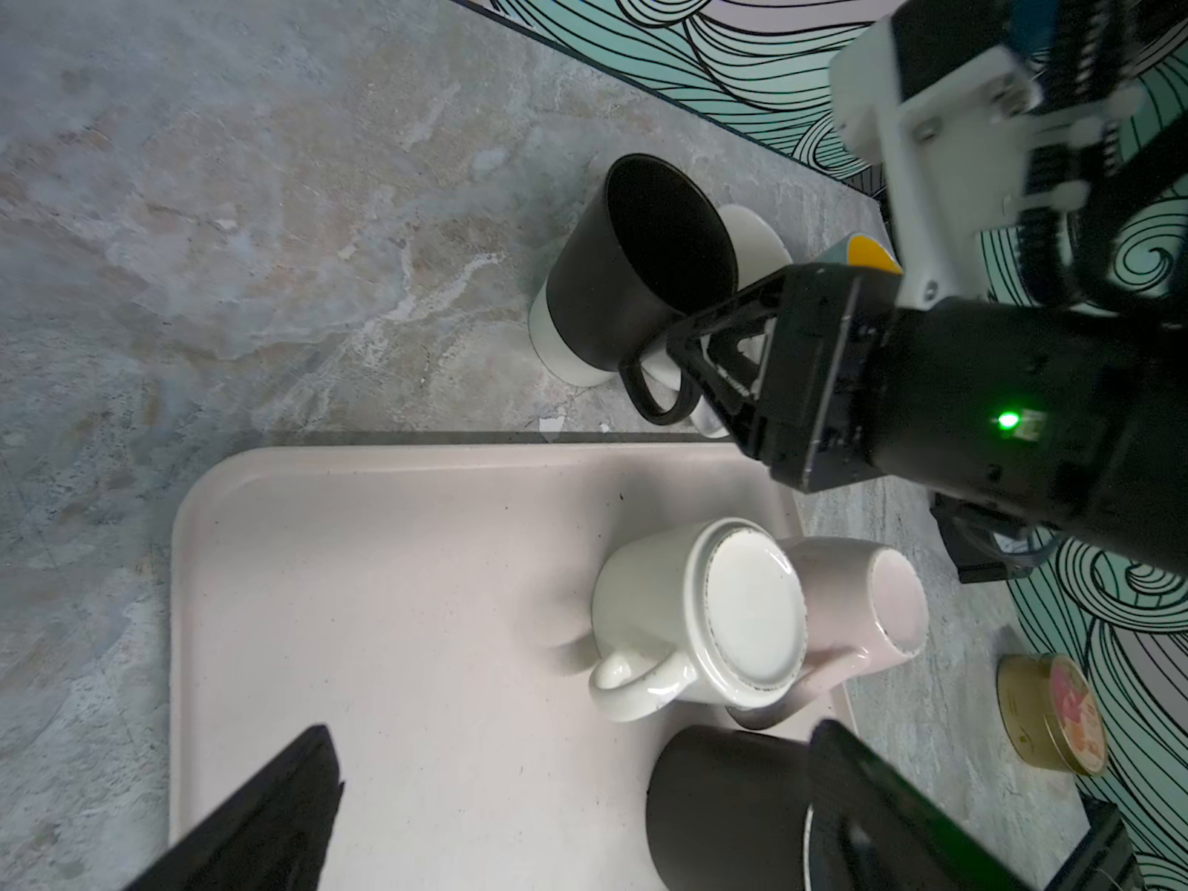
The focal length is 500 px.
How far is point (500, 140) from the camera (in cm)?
35.0
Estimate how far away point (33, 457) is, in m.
0.18
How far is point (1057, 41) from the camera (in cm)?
13.1
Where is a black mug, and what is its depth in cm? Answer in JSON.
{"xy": [662, 224], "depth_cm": 29.0}
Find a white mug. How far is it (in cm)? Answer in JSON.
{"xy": [696, 607], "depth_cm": 22.1}
